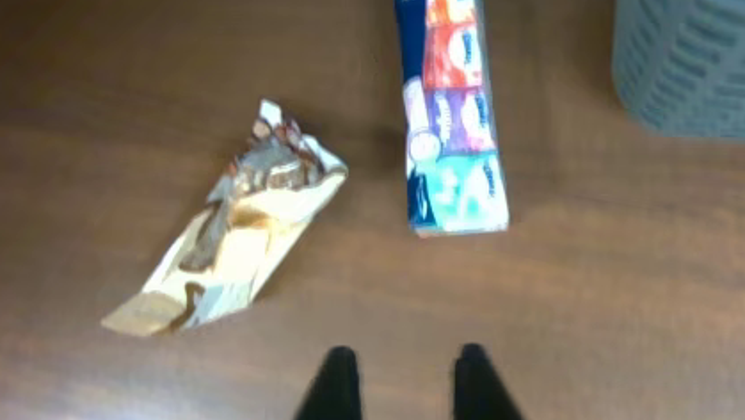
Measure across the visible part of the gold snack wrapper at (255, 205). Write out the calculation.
Real size ≈ 18.5 cm
Edges: (163, 332), (307, 135)
Size in pixels = sqrt((307 - 163)^2 + (332 - 135)^2) = 244 px
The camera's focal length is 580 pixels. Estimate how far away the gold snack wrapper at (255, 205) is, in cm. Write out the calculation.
Distance = focal length * real size / size in pixels = 580 * 18.5 / 244 = 44.0 cm
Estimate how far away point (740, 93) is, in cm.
32.9
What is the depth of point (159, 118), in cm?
53.1
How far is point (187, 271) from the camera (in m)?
0.44
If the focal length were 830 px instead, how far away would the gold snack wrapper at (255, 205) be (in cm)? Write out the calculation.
Distance = focal length * real size / size in pixels = 830 * 18.5 / 244 = 62.9 cm
